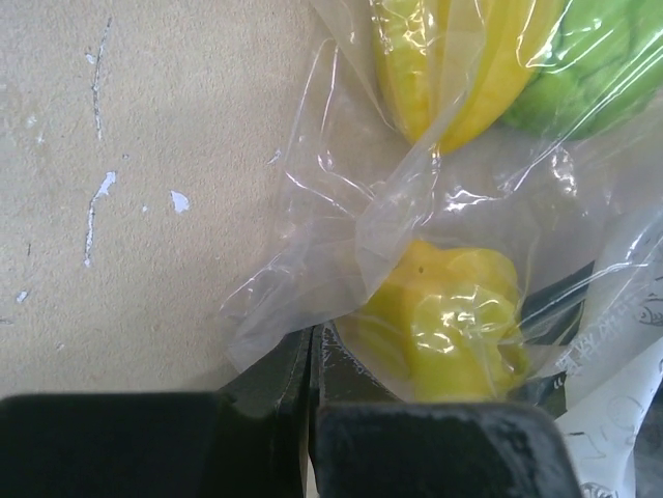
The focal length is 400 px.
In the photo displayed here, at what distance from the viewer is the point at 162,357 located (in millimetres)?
138

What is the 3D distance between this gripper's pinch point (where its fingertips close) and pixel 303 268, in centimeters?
2.0

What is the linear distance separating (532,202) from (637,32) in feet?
0.237

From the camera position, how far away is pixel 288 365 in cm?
9.4

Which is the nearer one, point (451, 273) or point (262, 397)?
point (262, 397)

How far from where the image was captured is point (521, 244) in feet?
0.606

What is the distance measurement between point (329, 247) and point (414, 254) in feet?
0.116

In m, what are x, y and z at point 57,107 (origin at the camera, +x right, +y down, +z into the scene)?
(-0.082, -0.043, 0.117)

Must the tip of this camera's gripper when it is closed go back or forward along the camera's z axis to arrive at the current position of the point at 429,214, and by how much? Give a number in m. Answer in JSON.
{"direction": "forward", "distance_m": 0.023}

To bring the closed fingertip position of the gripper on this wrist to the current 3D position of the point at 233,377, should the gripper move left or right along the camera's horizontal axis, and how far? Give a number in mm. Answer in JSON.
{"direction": "left", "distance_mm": 30}

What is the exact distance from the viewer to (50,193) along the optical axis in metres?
0.119

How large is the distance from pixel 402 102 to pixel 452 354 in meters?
0.083

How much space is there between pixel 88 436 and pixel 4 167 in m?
0.119

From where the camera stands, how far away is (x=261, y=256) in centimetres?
14.8

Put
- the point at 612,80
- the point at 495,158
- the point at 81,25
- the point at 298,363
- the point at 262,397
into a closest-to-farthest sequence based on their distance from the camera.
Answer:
the point at 262,397
the point at 298,363
the point at 81,25
the point at 612,80
the point at 495,158

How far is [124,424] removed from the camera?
0.103 feet

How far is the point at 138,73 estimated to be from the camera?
125 mm

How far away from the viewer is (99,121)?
12.2 cm

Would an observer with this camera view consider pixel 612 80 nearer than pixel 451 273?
No

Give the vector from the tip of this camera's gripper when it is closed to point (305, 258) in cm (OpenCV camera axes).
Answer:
(-0.4, -2.2, 0.4)

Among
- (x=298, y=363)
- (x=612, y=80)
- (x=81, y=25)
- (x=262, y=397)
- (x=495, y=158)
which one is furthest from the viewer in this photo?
(x=495, y=158)

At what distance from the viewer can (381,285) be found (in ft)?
0.436

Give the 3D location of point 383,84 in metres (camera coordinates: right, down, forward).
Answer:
(0.017, -0.059, 0.141)

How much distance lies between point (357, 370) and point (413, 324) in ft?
0.111

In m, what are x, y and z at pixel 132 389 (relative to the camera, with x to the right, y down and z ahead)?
(-0.069, 0.046, 0.135)

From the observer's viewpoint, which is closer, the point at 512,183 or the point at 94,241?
the point at 94,241
